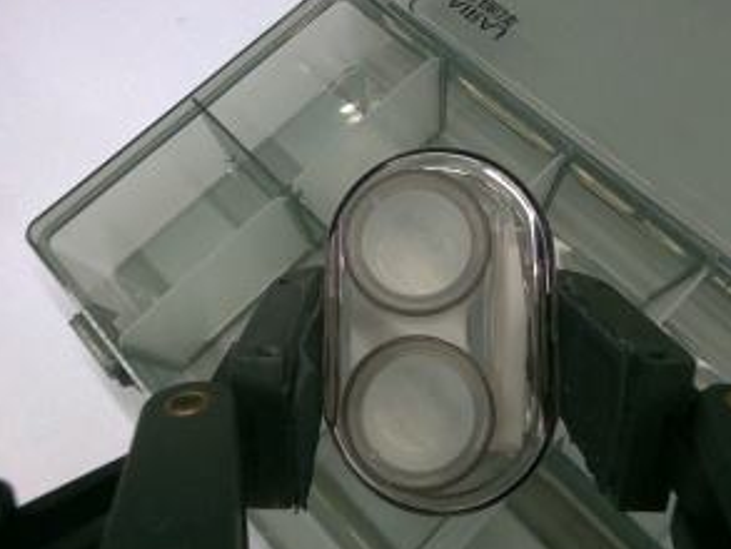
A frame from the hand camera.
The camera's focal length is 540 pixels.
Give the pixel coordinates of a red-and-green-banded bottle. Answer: not visible
Locate any lid and estimate the distance from the camera (centimeters). Answer: (662, 116), 18.9 centimeters
